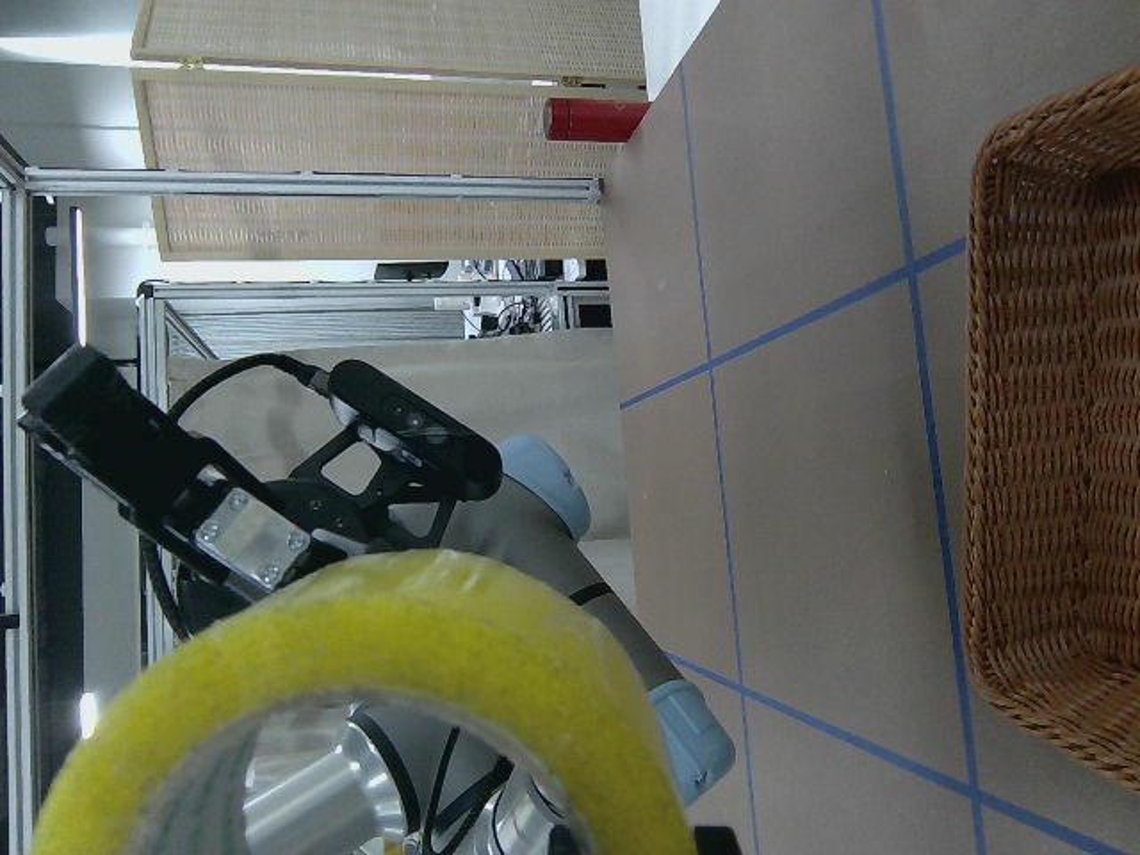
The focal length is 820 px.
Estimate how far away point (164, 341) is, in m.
1.86
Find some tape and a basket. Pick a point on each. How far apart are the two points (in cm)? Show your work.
Tape: at (358, 690), depth ≈ 10.1 cm
Basket: at (1062, 444), depth ≈ 48.4 cm
Offset across the image ≈ 31.7 cm
Depth offset = 48.4 - 10.1 = 38.3 cm
Straight-line distance = √(offset across the image² + depth offset²) = √(31.7² + 38.3²) = 49.7 cm
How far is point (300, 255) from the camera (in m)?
1.87
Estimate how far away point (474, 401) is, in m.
1.97
